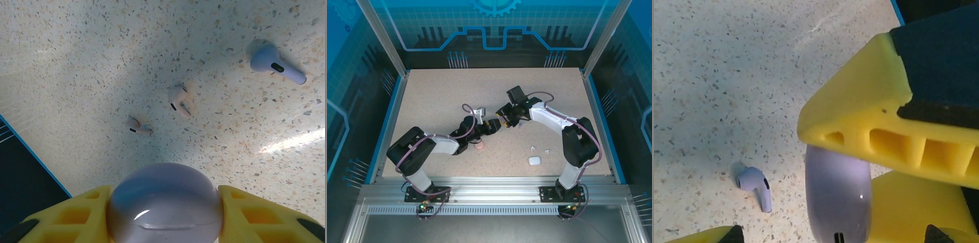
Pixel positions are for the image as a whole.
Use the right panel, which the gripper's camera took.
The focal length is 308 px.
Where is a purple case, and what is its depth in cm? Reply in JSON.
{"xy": [838, 198], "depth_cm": 8.7}
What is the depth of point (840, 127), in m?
0.081
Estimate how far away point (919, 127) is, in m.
0.071
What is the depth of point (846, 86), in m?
0.086
